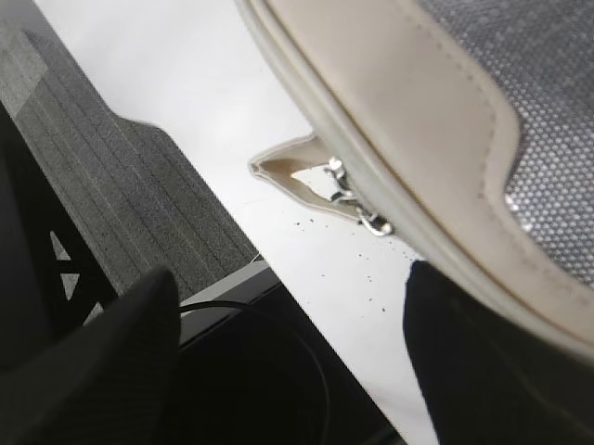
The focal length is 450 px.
Let me know the depth of point (514, 74).
(1) 3.8 in
(2) 6.1 in
1
Let me know the depth of point (88, 309).
(1) 5.7 in
(2) 9.7 in
(3) 16.6 in
(4) 3.4 in
3
Let me know the depth of point (77, 254).
(1) 16.6 in
(2) 25.8 in
1
Let me know the depth of point (86, 32).
(1) 14.4 in
(2) 8.8 in
1
